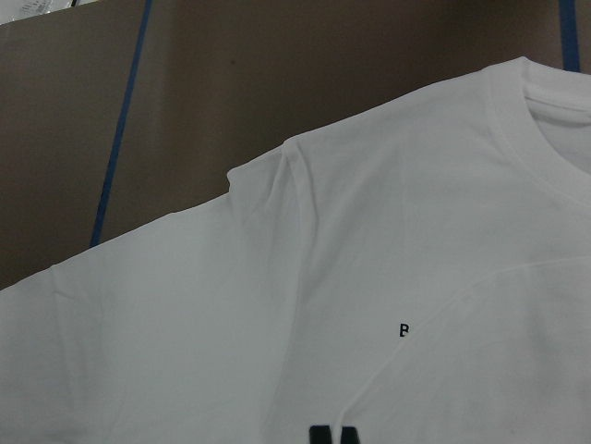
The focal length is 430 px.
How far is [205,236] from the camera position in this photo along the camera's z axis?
36.2 centimetres

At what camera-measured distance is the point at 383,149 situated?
1.075 ft

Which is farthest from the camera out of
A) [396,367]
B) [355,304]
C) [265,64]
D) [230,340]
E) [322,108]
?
[265,64]

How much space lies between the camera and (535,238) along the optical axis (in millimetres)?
273

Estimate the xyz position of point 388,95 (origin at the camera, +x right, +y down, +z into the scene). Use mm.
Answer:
(73, -100, 341)

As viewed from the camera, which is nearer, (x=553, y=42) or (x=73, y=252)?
(x=553, y=42)

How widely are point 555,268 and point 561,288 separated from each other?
0.48 inches

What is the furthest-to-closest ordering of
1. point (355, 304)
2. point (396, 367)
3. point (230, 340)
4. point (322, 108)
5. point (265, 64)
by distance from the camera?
1. point (265, 64)
2. point (322, 108)
3. point (230, 340)
4. point (355, 304)
5. point (396, 367)

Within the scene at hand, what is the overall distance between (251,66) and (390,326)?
26.4cm

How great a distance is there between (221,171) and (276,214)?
0.07 meters

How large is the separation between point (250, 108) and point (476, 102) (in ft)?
0.62

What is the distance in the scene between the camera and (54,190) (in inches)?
17.38

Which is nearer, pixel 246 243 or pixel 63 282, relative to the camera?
pixel 246 243

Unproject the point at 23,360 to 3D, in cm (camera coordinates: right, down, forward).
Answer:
(-25.2, 12.9, 39.3)

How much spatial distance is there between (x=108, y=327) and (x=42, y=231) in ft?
0.45

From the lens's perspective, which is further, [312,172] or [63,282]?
[63,282]

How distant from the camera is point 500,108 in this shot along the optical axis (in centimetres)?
30.4

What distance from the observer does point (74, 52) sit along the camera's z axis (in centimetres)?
49.6

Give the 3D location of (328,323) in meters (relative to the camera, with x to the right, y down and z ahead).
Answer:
(0.022, 0.073, 0.304)

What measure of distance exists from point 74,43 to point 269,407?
0.46 meters

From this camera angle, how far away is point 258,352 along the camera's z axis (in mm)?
317

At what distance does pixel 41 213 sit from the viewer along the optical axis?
1.443 feet

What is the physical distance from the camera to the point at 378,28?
36.2 cm
